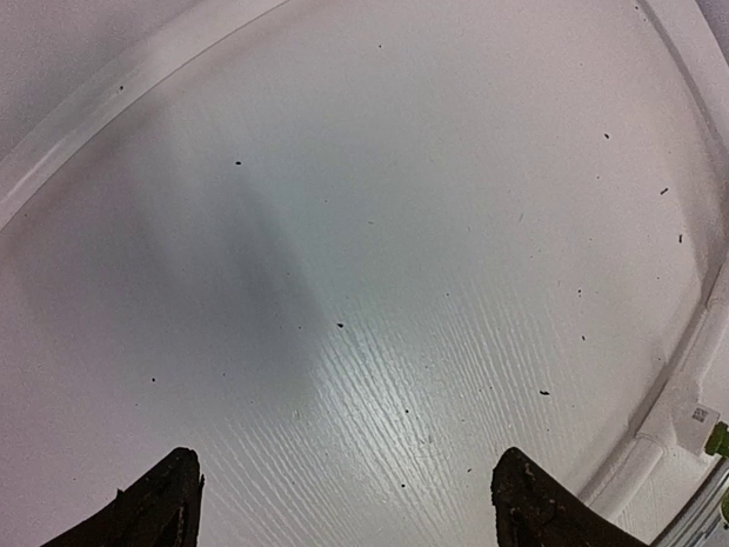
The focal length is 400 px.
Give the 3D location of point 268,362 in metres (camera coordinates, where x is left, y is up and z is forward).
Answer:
(0.047, -0.045, 0.192)

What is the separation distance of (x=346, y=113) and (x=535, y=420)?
21.9cm

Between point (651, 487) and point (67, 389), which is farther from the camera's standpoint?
point (651, 487)

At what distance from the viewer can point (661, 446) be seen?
27.1 centimetres

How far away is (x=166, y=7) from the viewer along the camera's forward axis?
178 millimetres

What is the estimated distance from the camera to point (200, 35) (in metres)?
0.18

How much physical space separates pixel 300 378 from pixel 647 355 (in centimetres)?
26.7

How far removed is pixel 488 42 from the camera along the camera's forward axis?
229 millimetres

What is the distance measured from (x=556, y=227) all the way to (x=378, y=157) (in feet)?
0.41

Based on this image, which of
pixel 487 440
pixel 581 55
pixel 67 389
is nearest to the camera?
pixel 67 389

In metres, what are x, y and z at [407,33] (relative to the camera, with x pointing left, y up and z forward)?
(-0.027, 0.147, 0.215)

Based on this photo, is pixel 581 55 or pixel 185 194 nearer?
pixel 185 194

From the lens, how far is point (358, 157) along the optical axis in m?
0.20

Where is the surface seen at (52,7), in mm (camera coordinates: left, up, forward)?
(196, 168, 158)

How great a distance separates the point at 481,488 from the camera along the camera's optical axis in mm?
222

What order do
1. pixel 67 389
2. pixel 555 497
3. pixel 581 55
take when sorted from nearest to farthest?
pixel 555 497
pixel 67 389
pixel 581 55

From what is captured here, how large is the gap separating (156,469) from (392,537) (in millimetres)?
186

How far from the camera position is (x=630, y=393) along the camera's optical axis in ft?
0.84

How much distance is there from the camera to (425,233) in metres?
0.21

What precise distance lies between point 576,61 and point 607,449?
0.981ft

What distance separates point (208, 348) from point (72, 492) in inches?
5.00

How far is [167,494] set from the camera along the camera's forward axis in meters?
0.07
